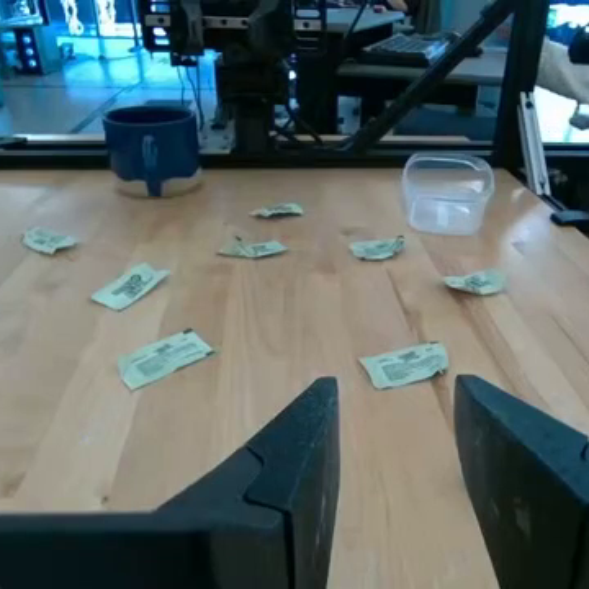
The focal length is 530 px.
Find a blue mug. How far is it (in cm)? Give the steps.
Pixel: (149, 131)
Endpoints: (108, 151), (198, 151)
Size in pixels = 198 - 108 = 90 px
True size ≈ 9.8 cm
Distance = focal length · true size / size in pixels = 530 · 9.8 / 90 = 57.7 cm
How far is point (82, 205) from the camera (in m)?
0.592
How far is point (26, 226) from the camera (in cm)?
54.0
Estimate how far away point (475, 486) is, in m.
0.094
